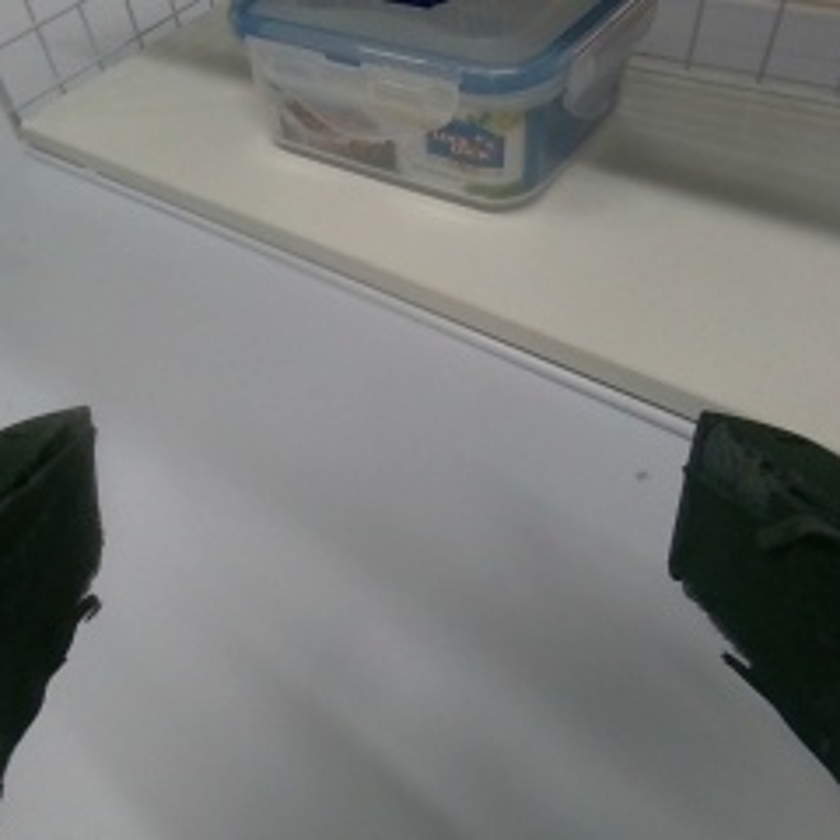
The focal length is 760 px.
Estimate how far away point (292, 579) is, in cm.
18.6
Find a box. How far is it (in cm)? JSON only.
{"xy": [449, 96], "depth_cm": 21.6}
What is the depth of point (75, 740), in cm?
16.8
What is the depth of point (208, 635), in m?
0.180
